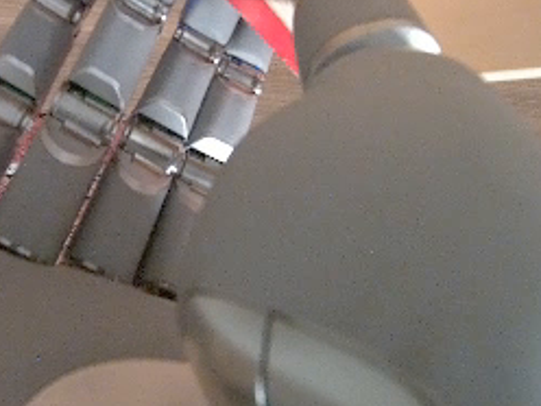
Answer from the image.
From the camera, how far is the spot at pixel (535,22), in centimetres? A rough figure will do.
About 16 cm.
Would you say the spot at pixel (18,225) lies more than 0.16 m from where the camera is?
Nope.
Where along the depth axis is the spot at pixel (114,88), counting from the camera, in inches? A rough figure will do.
The spot at pixel (114,88) sits about 4 in away.
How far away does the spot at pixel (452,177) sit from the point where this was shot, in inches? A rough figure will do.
Depth: 2 in.
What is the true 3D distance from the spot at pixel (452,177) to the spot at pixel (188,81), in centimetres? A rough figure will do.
Roughly 8 cm in a straight line.
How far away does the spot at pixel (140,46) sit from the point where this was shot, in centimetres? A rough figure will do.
The depth is 10 cm.
